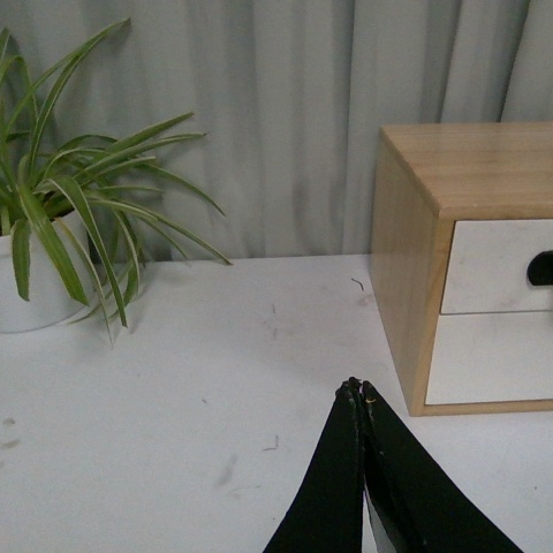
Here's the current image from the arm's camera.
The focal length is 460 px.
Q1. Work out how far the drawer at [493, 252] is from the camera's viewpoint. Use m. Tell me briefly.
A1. About 0.331m from the camera.

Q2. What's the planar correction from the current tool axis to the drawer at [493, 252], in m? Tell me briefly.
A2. It's 0.129m right and 0.077m down.

